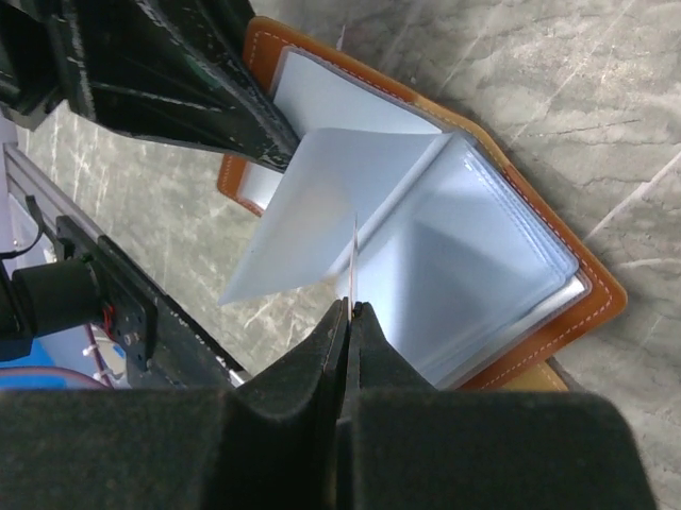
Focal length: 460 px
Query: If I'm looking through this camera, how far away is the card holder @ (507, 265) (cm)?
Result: around 15.1 cm
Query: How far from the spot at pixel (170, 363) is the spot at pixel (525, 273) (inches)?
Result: around 12.8 in
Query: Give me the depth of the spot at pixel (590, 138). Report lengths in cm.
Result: around 14.0 cm
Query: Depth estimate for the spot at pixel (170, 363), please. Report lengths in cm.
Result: around 39.0 cm
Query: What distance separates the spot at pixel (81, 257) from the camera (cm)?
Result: around 44.0 cm
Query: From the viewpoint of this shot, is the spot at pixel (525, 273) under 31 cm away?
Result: yes
